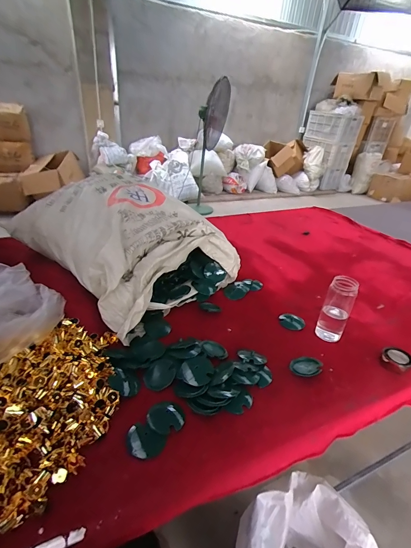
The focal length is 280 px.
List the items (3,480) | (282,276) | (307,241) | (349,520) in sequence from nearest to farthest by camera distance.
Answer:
1. (3,480)
2. (349,520)
3. (282,276)
4. (307,241)

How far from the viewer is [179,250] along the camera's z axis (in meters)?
0.873

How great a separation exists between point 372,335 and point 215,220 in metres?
0.915

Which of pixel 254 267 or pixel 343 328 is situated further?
pixel 254 267

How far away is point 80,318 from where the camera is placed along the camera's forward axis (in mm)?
785

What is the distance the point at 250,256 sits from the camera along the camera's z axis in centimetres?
114.1

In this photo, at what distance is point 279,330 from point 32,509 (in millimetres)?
677

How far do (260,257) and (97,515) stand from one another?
0.929 meters

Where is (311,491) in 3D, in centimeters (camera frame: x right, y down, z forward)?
(27.3, 56.0, 72.5)

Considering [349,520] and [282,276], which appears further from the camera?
[282,276]

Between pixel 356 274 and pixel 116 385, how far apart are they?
1018mm

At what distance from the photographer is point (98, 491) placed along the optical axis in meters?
0.451

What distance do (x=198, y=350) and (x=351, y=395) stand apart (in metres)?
0.370

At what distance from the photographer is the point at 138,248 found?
797 millimetres

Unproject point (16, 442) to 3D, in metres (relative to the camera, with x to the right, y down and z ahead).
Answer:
(-0.332, 0.296, 0.485)

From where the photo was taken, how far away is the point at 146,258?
2.724ft

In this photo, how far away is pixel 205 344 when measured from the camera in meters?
0.736

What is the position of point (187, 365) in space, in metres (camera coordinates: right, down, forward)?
(-0.044, 0.226, 0.697)

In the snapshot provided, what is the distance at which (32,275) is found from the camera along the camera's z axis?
2.666 ft

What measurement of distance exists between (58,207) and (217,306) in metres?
0.663

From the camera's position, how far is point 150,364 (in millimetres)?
682

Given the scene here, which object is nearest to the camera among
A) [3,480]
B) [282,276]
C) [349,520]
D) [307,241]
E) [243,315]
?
[3,480]

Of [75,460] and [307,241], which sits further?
[307,241]
